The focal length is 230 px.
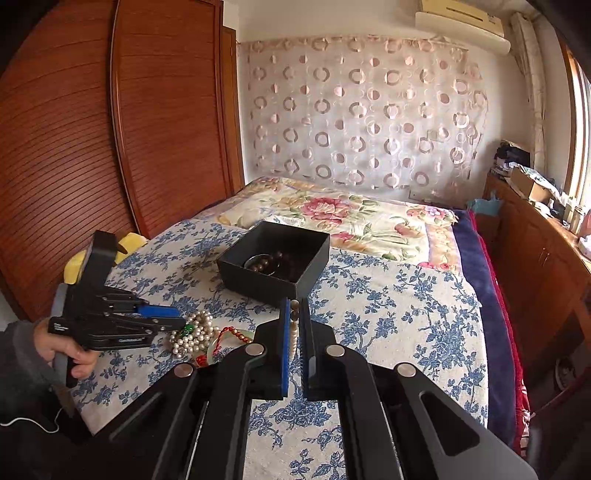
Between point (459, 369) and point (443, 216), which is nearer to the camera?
point (459, 369)

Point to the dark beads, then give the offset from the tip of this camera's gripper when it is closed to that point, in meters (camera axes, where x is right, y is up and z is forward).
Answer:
(270, 263), offset (-0.041, 0.013, 0.244)

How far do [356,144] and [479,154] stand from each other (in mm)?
1183

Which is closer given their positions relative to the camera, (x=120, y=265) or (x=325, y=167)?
(x=120, y=265)

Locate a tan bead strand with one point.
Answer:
(294,332)

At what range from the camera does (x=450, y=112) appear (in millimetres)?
1318

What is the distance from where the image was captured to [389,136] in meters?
1.70

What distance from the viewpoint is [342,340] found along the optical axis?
259mm

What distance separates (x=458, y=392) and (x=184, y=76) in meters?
1.47

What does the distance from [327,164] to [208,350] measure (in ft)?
6.88

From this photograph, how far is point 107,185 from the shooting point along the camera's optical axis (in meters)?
0.69

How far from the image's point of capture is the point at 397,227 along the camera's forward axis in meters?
1.06

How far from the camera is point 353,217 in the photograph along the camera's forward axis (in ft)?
3.79

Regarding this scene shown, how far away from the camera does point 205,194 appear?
4.192 ft

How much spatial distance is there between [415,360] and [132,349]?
1.219 feet

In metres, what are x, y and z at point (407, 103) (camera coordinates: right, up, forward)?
(0.962, 1.235, 1.465)

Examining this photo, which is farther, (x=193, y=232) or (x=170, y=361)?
(x=193, y=232)

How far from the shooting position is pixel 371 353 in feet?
0.78

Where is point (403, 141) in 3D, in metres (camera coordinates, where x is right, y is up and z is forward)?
(0.955, 0.949, 1.672)
